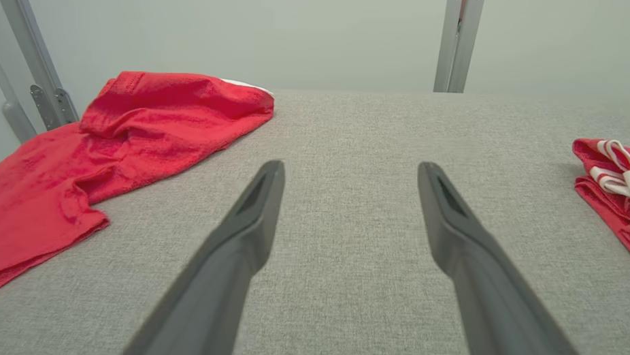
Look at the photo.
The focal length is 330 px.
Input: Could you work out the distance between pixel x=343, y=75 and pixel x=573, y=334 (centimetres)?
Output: Roughly 69.4 cm.
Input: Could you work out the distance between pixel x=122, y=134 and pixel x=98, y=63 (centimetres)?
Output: Roughly 66.6 cm.
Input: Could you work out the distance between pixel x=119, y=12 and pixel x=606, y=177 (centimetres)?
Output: Roughly 93.8 cm.
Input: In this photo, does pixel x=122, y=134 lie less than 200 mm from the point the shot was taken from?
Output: no
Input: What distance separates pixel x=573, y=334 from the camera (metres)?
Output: Close to 0.193 m.
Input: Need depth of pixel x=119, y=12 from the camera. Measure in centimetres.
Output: Maybe 76.0 cm.
